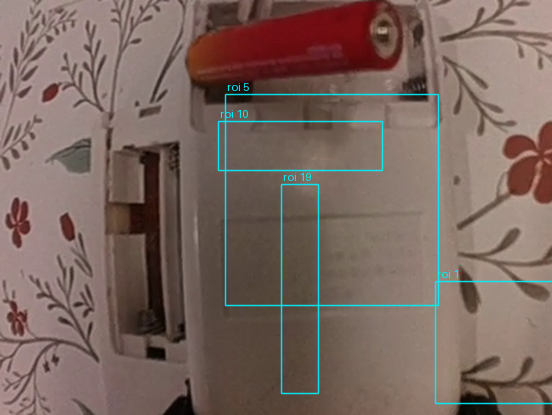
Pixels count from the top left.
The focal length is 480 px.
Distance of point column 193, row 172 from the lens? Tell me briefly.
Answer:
8.9cm.
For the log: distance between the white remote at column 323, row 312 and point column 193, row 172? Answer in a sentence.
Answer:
I'd say 3.5cm.
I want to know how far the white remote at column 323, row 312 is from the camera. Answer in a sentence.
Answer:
The camera is 8.5cm from the white remote at column 323, row 312.
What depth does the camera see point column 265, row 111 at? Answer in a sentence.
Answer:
Point column 265, row 111 sits about 8.9cm away.
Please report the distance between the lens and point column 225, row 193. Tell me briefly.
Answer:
Depth: 8.8cm.
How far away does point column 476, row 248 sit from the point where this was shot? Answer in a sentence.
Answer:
It's about 9.9cm away.
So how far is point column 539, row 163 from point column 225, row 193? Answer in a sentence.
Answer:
That's roughly 6.7cm.
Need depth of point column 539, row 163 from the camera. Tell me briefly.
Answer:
9.4cm or so.
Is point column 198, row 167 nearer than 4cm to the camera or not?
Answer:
No
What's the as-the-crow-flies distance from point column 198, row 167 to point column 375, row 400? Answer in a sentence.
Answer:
I get 5.4cm.
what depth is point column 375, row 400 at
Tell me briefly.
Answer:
Somewhere near 8.4cm.
